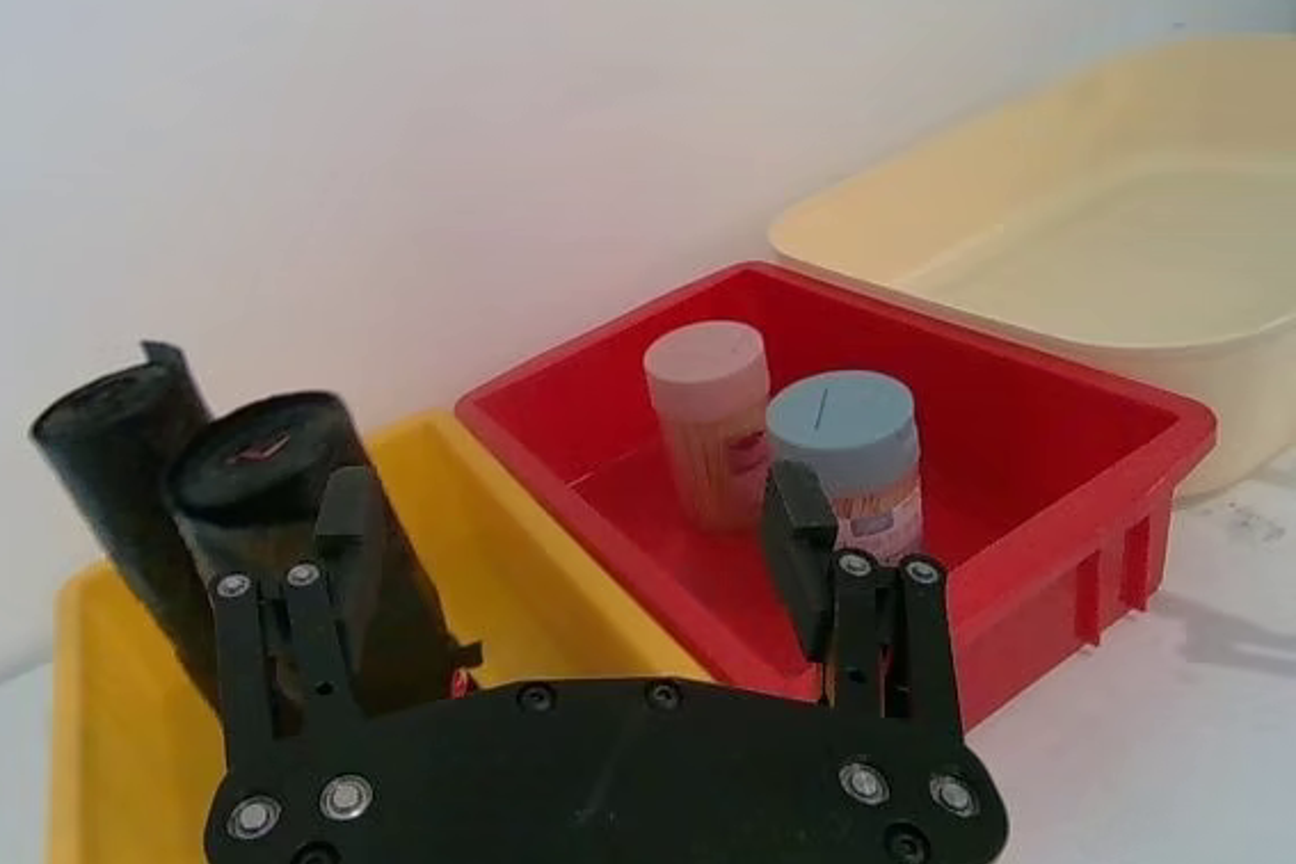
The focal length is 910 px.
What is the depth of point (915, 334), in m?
0.368
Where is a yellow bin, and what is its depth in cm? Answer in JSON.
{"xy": [136, 739], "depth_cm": 33.8}
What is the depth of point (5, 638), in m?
0.449
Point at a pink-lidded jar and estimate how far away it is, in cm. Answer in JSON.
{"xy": [705, 366], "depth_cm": 36.0}
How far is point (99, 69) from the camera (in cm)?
38.6
